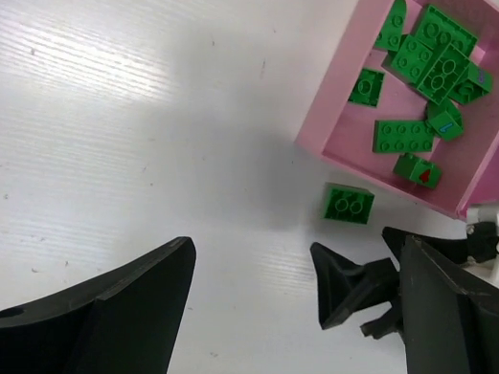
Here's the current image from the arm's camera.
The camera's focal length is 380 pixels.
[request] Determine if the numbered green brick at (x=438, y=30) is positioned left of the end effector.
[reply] Nope.
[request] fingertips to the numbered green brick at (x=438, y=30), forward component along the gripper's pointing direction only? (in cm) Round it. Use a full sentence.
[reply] Along the tool axis, the numbered green brick at (x=438, y=30) sits beyond the tool tip by 26 cm.
